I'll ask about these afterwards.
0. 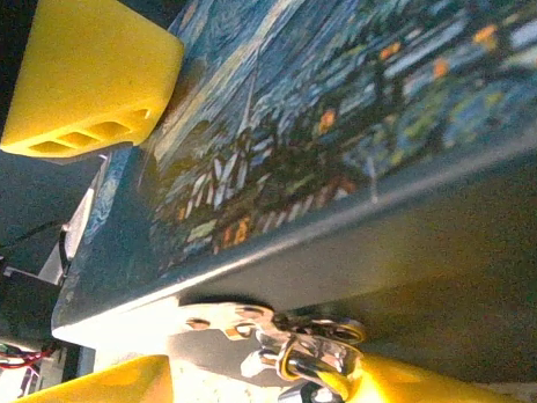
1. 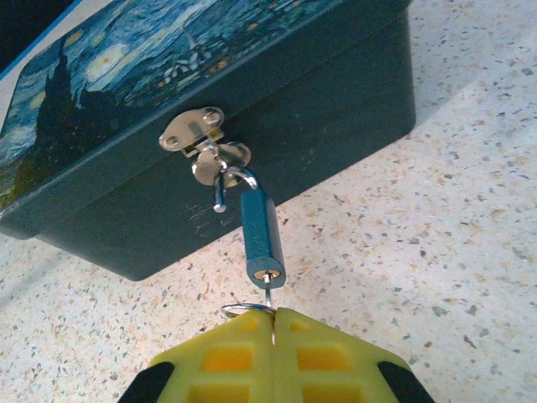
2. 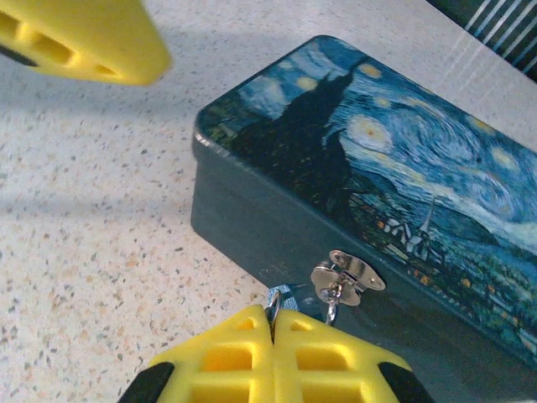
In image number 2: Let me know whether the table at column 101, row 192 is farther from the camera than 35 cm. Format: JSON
{"value": false}
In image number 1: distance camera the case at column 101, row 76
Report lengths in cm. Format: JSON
{"value_cm": 13.4}
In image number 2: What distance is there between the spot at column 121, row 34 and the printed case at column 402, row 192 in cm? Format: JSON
{"value_cm": 11.5}
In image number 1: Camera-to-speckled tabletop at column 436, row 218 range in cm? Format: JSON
{"value_cm": 12.6}
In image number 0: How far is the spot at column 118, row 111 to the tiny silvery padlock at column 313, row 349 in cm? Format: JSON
{"value_cm": 7.3}
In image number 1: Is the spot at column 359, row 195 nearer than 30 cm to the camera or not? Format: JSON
{"value": true}
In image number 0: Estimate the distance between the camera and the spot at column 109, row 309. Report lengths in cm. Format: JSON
{"value_cm": 9.4}
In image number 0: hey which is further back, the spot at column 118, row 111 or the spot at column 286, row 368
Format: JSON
{"value": "spot at column 118, row 111"}
